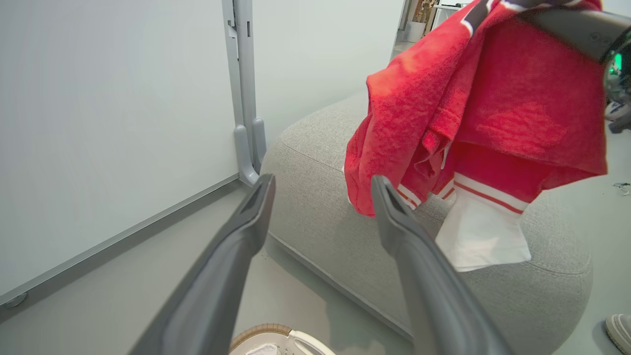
the seat @ x=316, y=143 camera range ... 17.9 inches.
point x=265, y=51 range from camera ... 26.8 inches.
distance camera to point x=570, y=321 ... 10.8 inches.
the seat @ x=316, y=143 to the hanging garment @ x=493, y=98 straight line ... 12.2 inches.
the hanging garment @ x=493, y=98 z distance from camera ... 7.1 inches.
